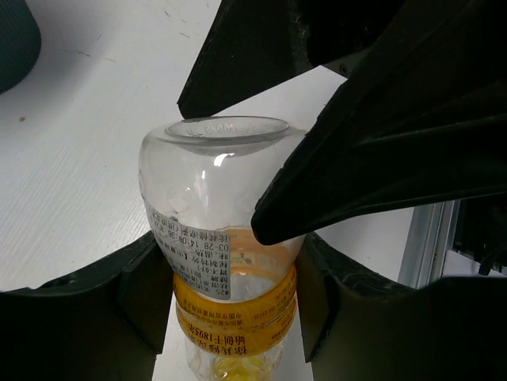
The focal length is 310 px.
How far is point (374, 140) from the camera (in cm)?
7.5
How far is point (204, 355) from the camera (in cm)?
12.4
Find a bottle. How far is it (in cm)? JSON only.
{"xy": [218, 198], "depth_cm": 9.4}
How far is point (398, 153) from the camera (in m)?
0.079
